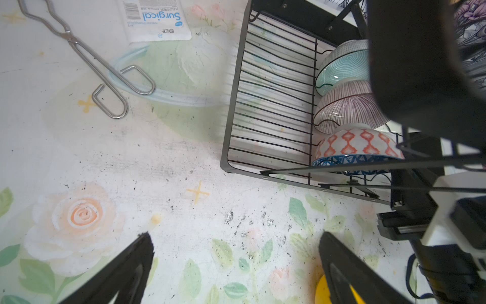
- The surgical mask packet at column 155, row 21 would linger in the frame longest under a pan in which direction, left or right?
(A) right (B) left
- B
- From the camera's view, which side of the gripper is the surgical mask packet at column 155, row 21 on, right or left?
(A) right (B) left
- B
